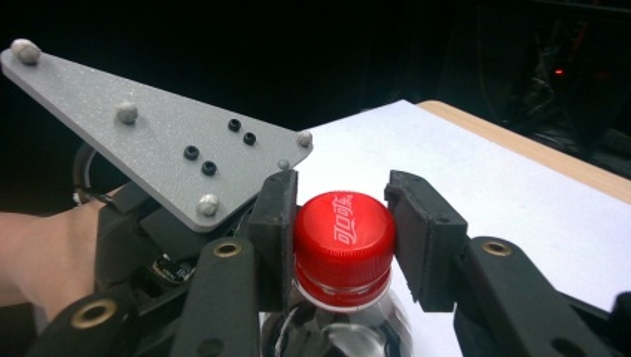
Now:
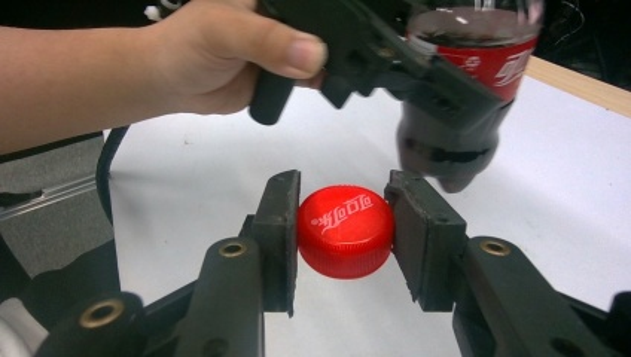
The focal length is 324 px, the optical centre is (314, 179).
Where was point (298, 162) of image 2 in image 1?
hidden
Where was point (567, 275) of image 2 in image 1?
out of view
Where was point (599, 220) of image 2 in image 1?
out of view
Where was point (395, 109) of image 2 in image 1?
hidden
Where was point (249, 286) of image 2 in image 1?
on the gripper
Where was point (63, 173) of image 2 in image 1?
hidden
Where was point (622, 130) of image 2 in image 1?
out of view
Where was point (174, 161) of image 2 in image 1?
hidden
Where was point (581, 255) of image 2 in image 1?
out of view
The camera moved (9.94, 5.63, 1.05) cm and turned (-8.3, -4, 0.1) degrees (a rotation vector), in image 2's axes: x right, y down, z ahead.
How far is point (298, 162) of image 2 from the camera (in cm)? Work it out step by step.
Match in image 1: hidden, so can't triangulate
Depth ≈ 31.6 cm
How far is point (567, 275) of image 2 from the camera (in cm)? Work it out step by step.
Match in image 1: out of view, so can't triangulate
Depth ≈ 21.6 cm
